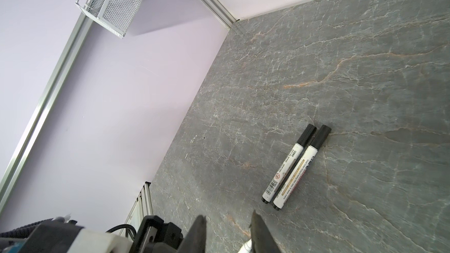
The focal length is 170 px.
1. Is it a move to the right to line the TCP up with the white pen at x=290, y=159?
Yes.
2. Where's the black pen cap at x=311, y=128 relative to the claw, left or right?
Right.
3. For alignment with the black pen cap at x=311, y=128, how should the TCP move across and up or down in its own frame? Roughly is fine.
Right by 13 centimetres, then down by 3 centimetres.
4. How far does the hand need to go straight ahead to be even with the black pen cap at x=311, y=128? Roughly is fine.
Roughly 17 centimetres.
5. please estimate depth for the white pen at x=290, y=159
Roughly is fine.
Roughly 27 centimetres.
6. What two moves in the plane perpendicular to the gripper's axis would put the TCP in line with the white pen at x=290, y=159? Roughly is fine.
Right by 10 centimetres, then down by 7 centimetres.
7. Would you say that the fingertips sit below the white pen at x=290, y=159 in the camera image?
Yes.
